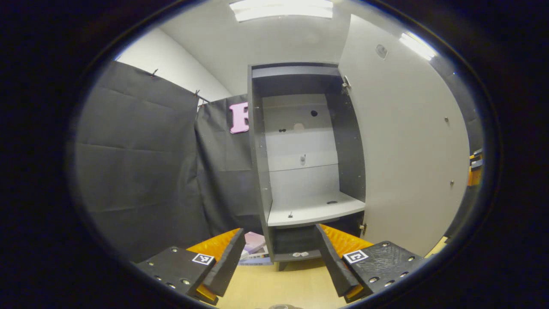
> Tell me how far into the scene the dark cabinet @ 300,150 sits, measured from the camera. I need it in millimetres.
655 mm
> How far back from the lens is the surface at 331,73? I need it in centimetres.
42.3 cm
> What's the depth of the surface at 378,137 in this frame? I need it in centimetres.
29.5 cm
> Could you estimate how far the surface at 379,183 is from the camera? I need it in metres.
0.294 m
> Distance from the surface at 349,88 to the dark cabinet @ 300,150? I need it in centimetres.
39.3 cm
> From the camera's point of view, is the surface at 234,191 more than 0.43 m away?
yes
